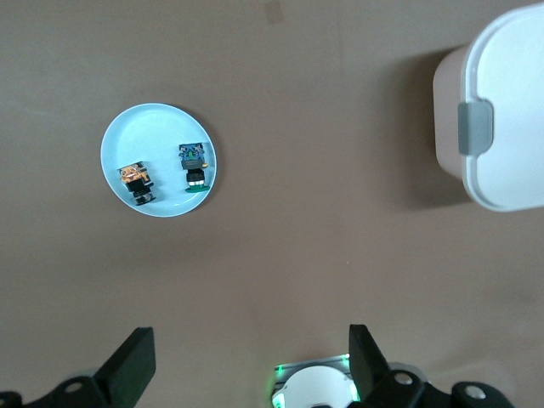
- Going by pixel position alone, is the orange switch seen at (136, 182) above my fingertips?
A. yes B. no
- A.
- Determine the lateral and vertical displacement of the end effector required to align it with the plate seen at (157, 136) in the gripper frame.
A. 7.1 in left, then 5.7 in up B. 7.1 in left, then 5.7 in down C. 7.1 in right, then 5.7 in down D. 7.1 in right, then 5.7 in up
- A.
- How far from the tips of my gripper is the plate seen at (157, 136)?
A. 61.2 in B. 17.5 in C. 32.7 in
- B.
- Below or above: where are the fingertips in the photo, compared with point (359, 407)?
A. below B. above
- B.
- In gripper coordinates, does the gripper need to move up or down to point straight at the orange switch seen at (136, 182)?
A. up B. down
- A.
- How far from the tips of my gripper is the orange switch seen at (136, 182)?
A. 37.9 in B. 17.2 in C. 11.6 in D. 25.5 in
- B.
